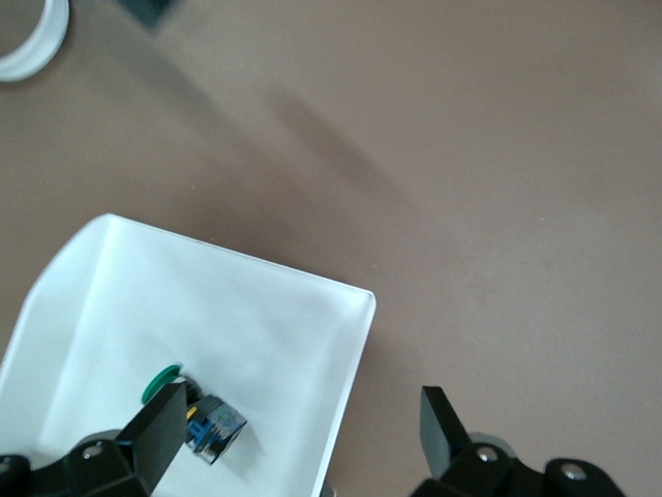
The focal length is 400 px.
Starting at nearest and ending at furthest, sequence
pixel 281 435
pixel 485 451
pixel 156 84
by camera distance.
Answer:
pixel 485 451, pixel 281 435, pixel 156 84

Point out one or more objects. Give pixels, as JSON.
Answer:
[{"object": "button", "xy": [190, 414]}]

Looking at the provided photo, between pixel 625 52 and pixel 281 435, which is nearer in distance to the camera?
pixel 281 435

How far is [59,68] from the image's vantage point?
1.581ft

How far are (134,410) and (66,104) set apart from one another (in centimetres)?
37.0

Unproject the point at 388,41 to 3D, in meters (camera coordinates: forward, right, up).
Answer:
(0.417, 0.057, 0.218)

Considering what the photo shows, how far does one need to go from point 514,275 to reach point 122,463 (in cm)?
35.9

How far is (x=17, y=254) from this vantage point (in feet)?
1.54

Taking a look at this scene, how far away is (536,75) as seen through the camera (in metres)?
0.39

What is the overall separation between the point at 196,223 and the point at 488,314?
315 mm

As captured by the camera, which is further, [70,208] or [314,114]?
[70,208]

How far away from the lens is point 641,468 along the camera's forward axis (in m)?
0.35

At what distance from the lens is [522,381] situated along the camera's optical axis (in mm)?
371

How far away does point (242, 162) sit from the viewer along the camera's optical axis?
431 mm

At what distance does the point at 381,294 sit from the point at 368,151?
5.74 inches

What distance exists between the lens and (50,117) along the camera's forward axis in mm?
478

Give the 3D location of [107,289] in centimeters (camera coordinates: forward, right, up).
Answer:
(36.6, -20.8, -3.6)

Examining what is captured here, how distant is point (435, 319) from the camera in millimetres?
388
